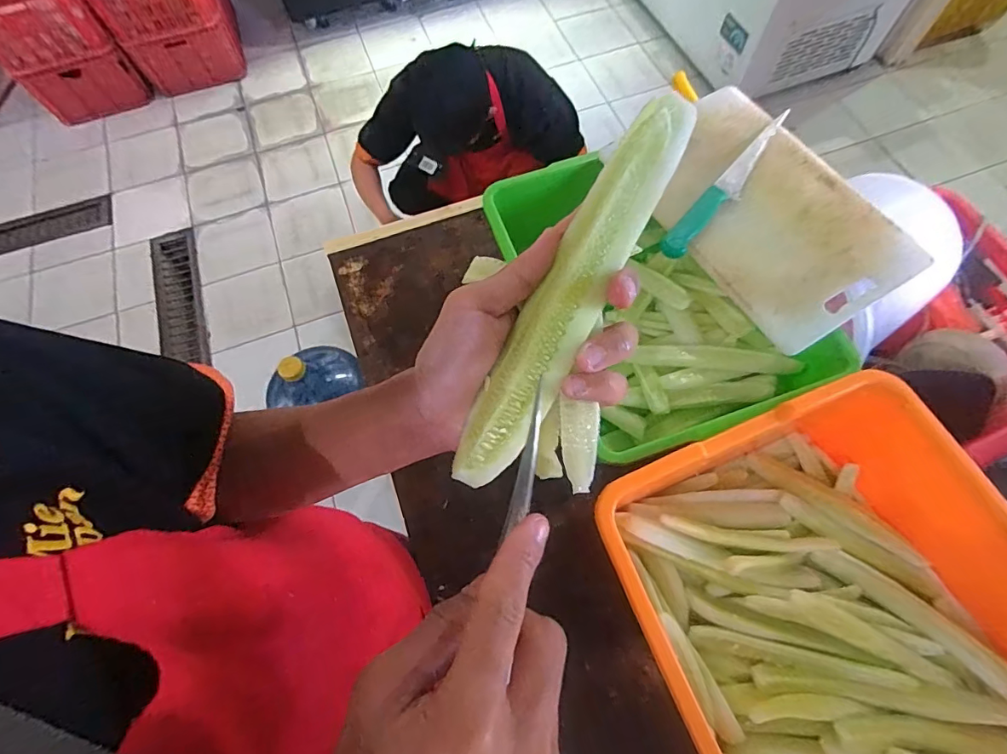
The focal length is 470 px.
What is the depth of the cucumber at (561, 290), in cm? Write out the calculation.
Edge pixels: (677, 95), (469, 485)
Actual size parallel to the image plane ≈ 21.8 cm
Size in the image = sqrt((677 - 469)^2 + (485 - 95)^2) = 442 px
Distance from the camera = focal length * actual size / size in the image = 470 * 21.8 / 442 = 23.2 cm
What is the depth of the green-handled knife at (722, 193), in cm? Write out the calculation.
Edge pixels: (789, 113), (661, 253)
Actual size parallel to the image plane ≈ 23.3 cm
Size in the image = sqrt((789 - 661)^2 + (253 - 113)^2) = 190 px
Distance from the camera = focal length * actual size / size in the image = 470 * 23.3 / 190 = 57.6 cm
